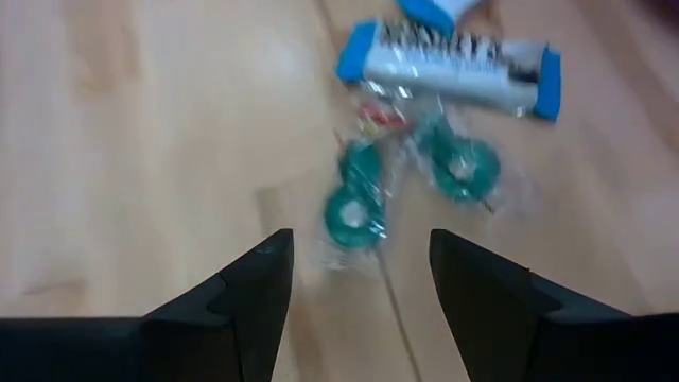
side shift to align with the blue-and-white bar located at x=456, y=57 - Right by 39 millimeters
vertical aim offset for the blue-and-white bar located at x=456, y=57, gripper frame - Up by 56 millimeters
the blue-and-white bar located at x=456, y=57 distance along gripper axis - 57 millimeters
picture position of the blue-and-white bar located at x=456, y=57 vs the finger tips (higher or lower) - Higher
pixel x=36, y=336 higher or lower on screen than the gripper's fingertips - Lower
